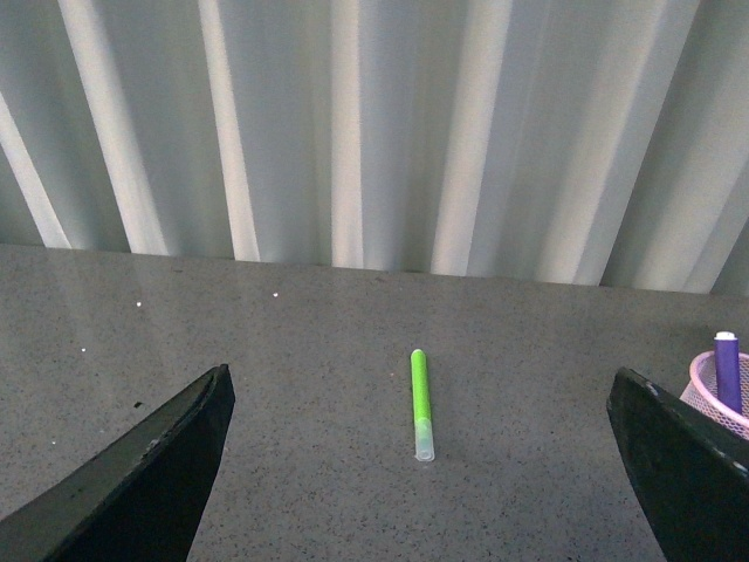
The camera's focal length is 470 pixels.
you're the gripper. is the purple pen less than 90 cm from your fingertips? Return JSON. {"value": true}
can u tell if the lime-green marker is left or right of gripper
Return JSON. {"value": "right"}
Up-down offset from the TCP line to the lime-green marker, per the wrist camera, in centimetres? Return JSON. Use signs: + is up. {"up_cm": -24.7}
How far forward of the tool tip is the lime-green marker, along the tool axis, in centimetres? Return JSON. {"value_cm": 23.9}
